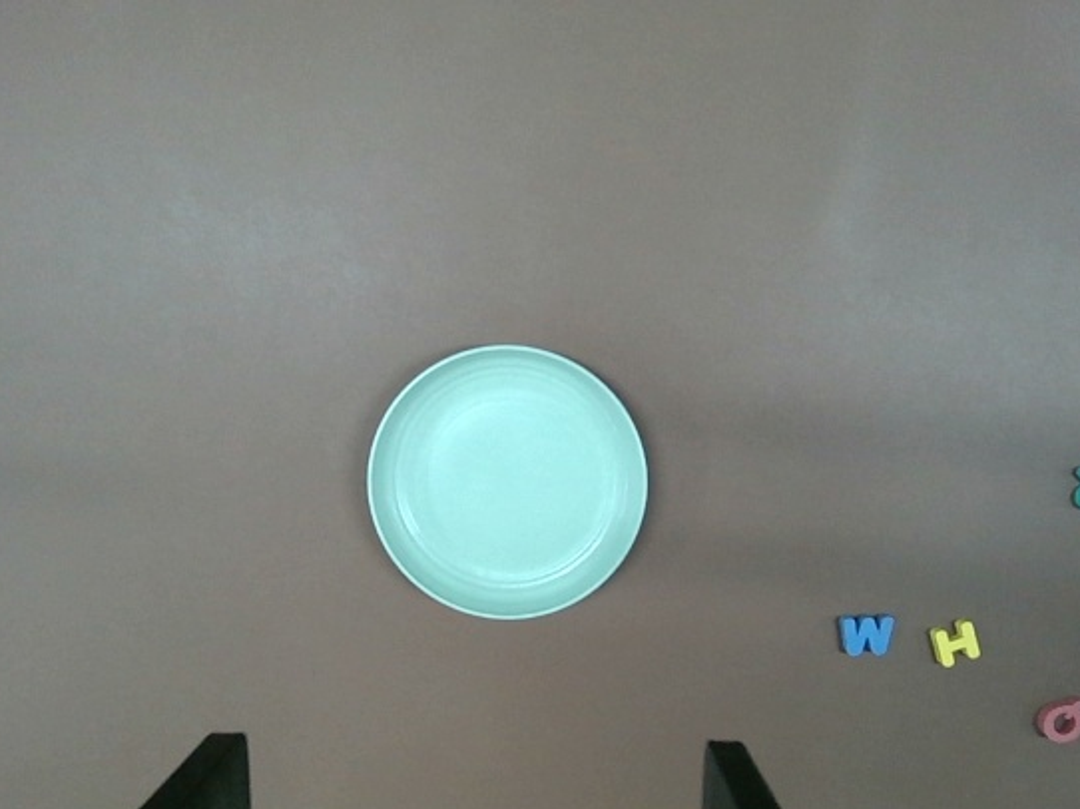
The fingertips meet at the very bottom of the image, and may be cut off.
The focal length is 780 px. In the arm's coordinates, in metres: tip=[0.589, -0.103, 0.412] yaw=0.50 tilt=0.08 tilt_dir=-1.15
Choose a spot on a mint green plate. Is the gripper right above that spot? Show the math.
Mint green plate: pixel (509, 473)
Where the gripper would land: (515, 477)
Offset right in the image ~ -0.005 m
Offset up in the image ~ 0.003 m
Image right, in the arm's axes = (cos(yaw), sin(yaw)) = (cos(0.50), sin(0.50)) = (0.878, 0.479)
Image up, in the arm's axes = (-sin(yaw), cos(yaw)) = (-0.479, 0.878)
Move = offset right * image right + offset up * image up = -0.005 * (0.878, 0.479) + 0.003 * (-0.479, 0.878) = (-0.006, 0.000) m
Target = tip + move = (0.589, -0.103) + (-0.006, 0.000) = (0.583, -0.103) m
Length of the move = sqrt((-0.006)**2 + 0.000**2) = 0.006 m
Lined up (within 0.02 m)? 0.006 < 0.02, so yes
